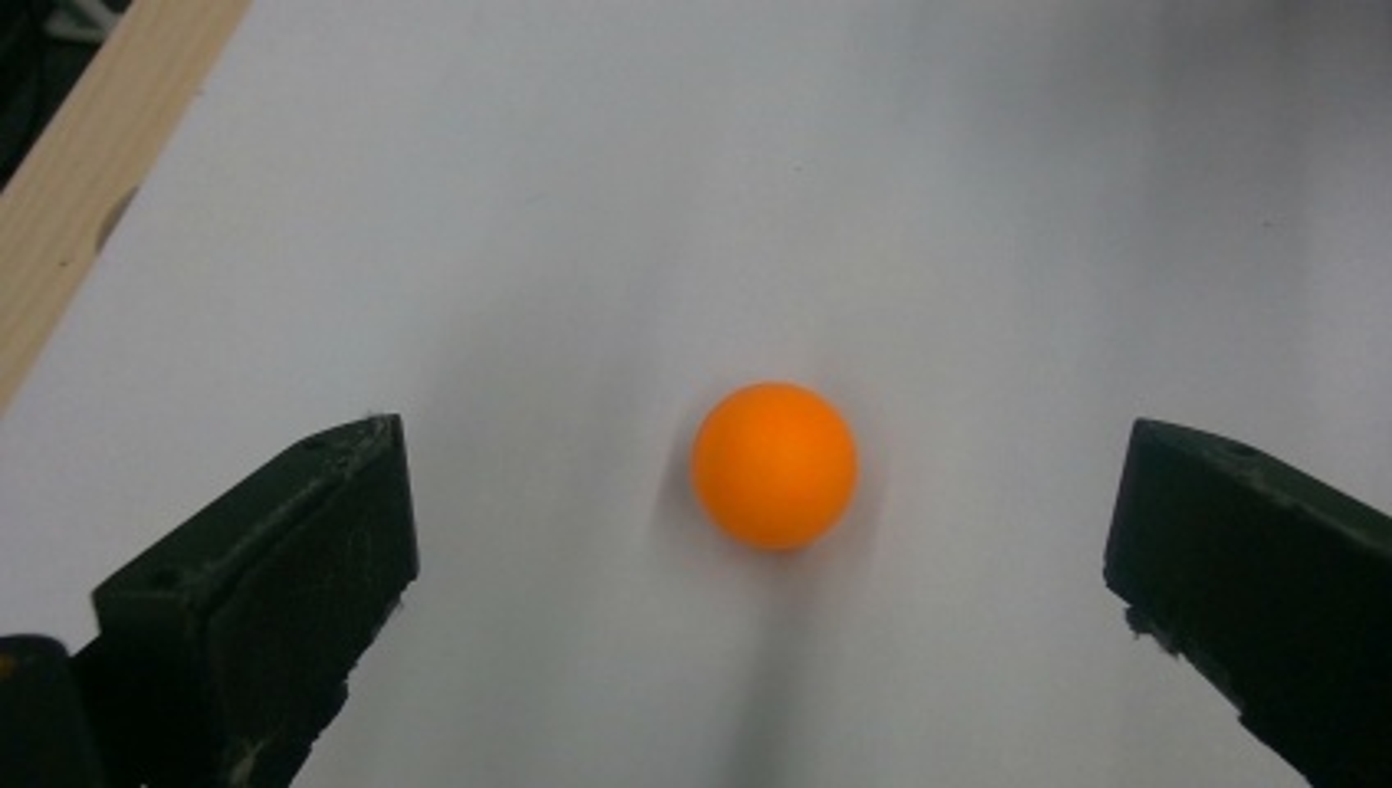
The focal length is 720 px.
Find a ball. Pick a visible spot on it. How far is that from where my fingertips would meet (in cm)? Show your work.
Where the fingertips would meet: at (757, 441), depth: about 11.4 cm
Ball: at (776, 464), depth: about 15.9 cm
Ahead = object depth - fingertip depth = 15.9 - 11.4 = 4.5 cm
Right of the fingertips: about 0.8 cm
Down from the fingertips: about 0.8 cm
Distance = sqrt(ahead^2 + right^2 + down^2) = sqrt(4.5^2 + 0.8^2 + 0.8^2) = 4.6 cm
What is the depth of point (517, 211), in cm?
24.2
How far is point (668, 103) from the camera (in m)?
0.25
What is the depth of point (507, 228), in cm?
24.0
